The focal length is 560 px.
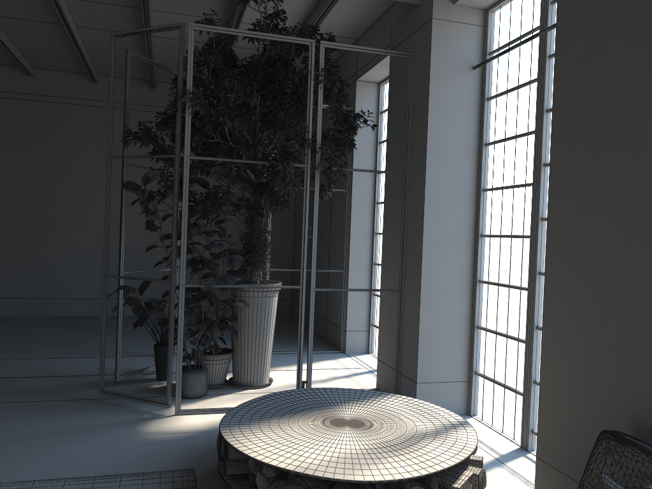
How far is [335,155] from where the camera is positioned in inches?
202

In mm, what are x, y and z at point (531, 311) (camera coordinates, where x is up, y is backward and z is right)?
(-520, -4414, 1610)

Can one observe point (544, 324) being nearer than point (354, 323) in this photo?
Yes

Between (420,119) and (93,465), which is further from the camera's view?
(420,119)

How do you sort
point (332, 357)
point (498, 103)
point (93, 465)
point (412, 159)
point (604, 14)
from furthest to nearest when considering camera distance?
point (332, 357), point (412, 159), point (498, 103), point (93, 465), point (604, 14)

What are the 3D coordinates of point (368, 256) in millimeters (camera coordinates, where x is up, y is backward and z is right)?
(-164, -7859, 598)

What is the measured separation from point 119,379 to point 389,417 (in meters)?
3.13

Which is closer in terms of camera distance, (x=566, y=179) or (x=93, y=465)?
(x=566, y=179)

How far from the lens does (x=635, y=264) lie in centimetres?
279

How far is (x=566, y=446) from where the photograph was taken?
3.21 meters

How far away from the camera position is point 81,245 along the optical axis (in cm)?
1011

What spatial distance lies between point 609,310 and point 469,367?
247 cm

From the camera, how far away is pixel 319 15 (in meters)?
6.55

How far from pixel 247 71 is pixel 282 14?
111 cm

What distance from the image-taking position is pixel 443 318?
17.0 feet

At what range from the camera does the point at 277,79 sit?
5.70 meters

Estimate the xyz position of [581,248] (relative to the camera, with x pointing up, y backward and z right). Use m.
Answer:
(-0.02, -3.16, 1.43)

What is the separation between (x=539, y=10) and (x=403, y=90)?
4.92ft

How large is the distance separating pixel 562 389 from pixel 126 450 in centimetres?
301

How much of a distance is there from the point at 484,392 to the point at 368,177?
12.0ft

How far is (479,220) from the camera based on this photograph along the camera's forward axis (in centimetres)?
520

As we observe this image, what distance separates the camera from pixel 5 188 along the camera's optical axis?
32.0 ft

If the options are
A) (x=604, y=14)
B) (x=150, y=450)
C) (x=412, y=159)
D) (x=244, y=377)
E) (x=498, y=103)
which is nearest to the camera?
(x=604, y=14)
